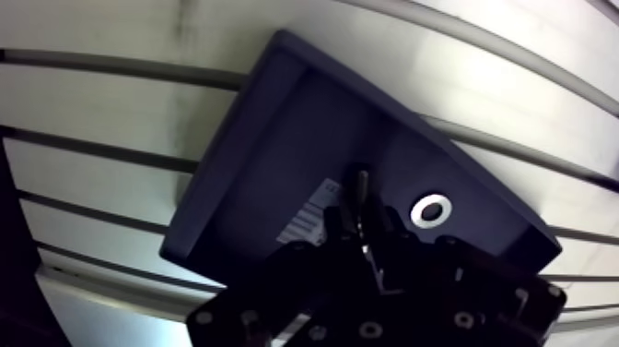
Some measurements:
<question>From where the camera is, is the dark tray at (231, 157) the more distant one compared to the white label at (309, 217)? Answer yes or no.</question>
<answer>no</answer>
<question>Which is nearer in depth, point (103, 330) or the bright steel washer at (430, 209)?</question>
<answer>the bright steel washer at (430, 209)</answer>
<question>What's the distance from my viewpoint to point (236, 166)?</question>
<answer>144mm</answer>
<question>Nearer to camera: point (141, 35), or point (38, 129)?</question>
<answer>point (141, 35)</answer>
